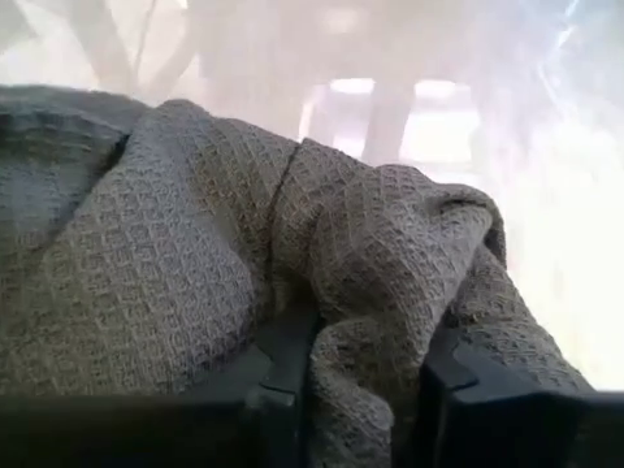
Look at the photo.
Prompt: Tell me by how much the point at (x=203, y=146) is farther from the camera than the point at (x=285, y=369).
Response: 45 mm

Prompt: In this photo, does the point at (x=7, y=295) lie less than 40 mm from the point the shot was taken from?
Response: no

Prompt: The point at (x=87, y=369) closer than the point at (x=264, y=209)?
Response: yes

Prompt: Tell me how far into the scene the point at (x=226, y=278) sits, measured from the camera.
Response: 93 mm

